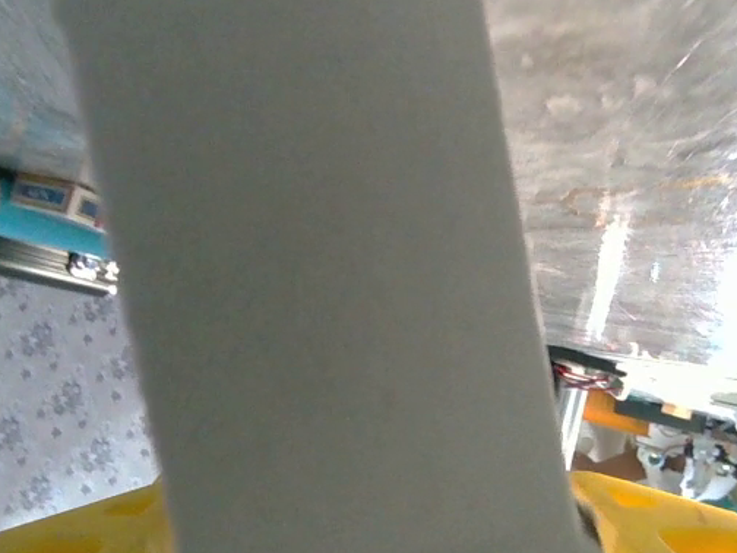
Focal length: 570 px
Q1. does the point at (10, 284) sit further than 200cm away from the lens
A1. no

Q2. Need the farther of the point at (157, 116) and the point at (111, 359) from the camera.
A2. The point at (111, 359) is the more distant one.

Q3. Find any box. Give the pixel, then the depth in cm.
A3. (328, 302), 6cm

